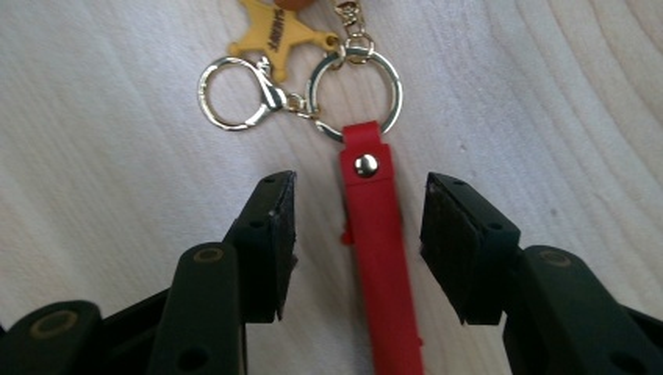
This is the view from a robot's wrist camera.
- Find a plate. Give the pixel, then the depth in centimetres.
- I'd need a view that shows the plate, and this one doesn't.
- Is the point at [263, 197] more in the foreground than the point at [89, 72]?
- Yep.
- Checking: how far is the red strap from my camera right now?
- Estimated at 9.7 cm.
